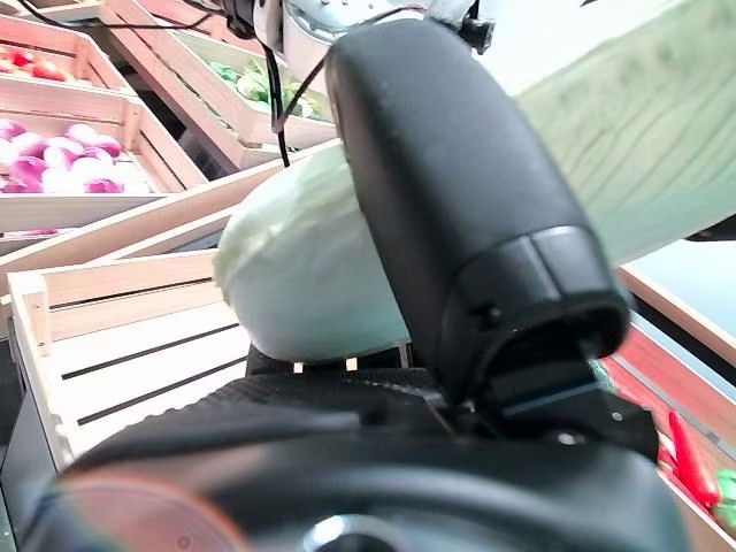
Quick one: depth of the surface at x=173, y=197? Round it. 58 cm or so.
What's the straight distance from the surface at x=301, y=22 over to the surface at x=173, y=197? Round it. They're about 44 cm apart.
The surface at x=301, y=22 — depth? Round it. Roughly 23 cm from the viewpoint.
